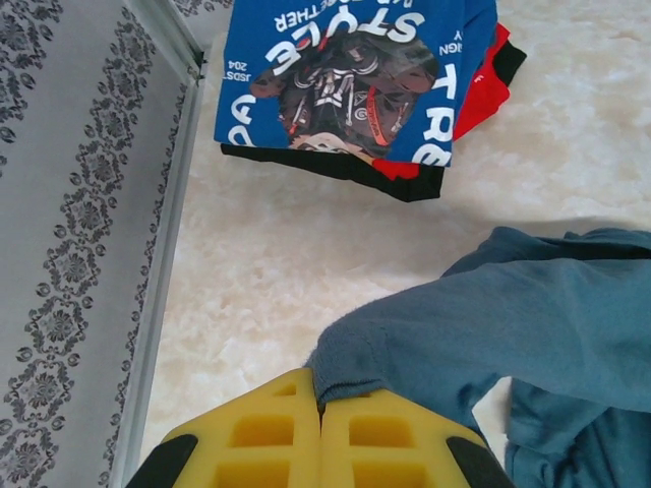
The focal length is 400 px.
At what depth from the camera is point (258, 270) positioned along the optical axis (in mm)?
437

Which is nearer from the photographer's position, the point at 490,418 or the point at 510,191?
the point at 490,418

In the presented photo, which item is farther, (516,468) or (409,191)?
(409,191)

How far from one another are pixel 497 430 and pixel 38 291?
429 mm

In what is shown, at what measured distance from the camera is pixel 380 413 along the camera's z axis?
0.072 meters

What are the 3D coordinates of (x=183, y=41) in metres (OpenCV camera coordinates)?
(-0.197, -0.301, 0.579)

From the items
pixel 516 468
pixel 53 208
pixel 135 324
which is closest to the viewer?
pixel 516 468

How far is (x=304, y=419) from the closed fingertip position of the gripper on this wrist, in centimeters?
2.5

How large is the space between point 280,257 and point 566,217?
0.286 meters

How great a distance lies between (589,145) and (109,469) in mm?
615

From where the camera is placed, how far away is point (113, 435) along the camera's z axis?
0.451 metres

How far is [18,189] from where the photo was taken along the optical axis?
355 mm

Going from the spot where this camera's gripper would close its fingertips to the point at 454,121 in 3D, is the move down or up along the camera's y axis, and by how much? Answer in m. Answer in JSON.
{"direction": "up", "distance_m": 0.145}

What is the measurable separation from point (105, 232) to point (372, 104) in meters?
0.328

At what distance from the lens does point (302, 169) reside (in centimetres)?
46.3

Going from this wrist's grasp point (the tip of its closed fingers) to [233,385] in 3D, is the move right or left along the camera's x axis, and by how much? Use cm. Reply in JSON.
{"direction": "left", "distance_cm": 8.6}

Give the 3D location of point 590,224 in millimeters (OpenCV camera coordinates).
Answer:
(255, -22, 371)

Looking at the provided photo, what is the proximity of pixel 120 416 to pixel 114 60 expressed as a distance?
16.67 inches

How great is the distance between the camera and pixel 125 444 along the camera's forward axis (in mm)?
450

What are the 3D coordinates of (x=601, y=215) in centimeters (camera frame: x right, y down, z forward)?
(26.5, -3.0, 37.1)

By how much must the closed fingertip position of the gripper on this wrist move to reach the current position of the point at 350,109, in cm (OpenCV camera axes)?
(2.7, -15.6, 26.0)

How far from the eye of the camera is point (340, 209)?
0.439 m

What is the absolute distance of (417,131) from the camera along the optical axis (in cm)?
34.2

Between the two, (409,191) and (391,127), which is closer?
(391,127)

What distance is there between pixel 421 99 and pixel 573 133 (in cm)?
18.7

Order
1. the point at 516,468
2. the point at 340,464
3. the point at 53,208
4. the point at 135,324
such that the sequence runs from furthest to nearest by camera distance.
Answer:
the point at 135,324 → the point at 53,208 → the point at 516,468 → the point at 340,464

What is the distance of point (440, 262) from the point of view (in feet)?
1.288
